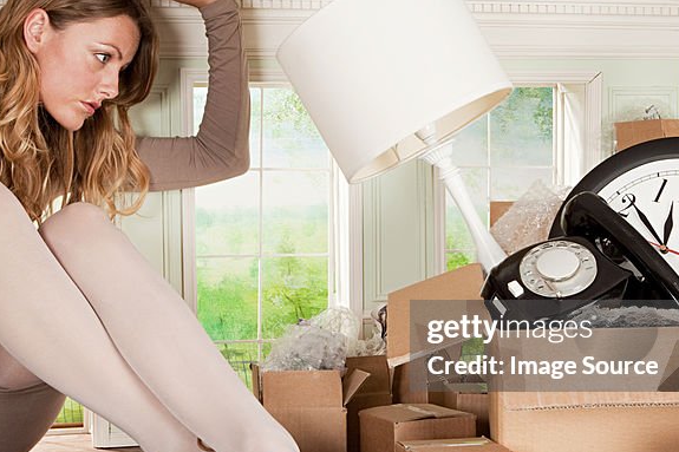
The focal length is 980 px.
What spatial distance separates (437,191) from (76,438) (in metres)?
1.32

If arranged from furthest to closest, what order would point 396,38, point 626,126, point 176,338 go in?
point 626,126 → point 396,38 → point 176,338

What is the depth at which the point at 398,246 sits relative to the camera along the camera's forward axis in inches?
115

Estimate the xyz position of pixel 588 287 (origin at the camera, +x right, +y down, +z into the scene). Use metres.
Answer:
(0.53, 0.13, 2.12)

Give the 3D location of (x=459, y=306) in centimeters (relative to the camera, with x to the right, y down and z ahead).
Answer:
(27, 18, 222)

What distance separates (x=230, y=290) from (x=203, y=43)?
6.69 ft

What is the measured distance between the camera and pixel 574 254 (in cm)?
216

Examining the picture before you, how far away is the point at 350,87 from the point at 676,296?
0.86 m

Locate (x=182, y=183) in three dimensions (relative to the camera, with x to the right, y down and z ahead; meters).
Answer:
(-0.44, -0.12, 2.69)

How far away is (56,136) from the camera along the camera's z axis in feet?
8.10

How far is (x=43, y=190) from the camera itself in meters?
2.43

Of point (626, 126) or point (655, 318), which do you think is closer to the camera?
point (655, 318)

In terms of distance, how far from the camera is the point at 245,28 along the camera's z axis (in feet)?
9.20

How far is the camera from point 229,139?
2.65m

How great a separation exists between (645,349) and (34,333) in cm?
117

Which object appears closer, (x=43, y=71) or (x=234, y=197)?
(x=43, y=71)

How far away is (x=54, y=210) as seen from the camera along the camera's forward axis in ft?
9.14

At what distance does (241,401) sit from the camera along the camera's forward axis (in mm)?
1800

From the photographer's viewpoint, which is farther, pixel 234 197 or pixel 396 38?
pixel 234 197

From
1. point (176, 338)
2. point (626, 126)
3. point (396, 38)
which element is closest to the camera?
point (176, 338)

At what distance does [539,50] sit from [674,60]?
44 centimetres

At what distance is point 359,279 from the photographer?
291cm

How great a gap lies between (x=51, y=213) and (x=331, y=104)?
91 cm
